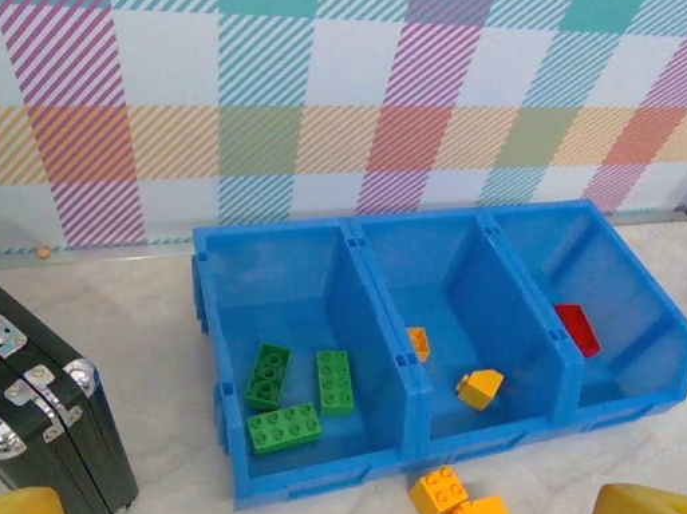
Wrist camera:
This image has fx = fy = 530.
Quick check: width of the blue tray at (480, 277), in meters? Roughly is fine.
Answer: 0.25 m
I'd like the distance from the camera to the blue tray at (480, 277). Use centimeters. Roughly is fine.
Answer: 56 cm
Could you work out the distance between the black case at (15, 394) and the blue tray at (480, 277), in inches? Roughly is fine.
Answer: 18 in
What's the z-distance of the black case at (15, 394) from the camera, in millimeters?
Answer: 258 mm
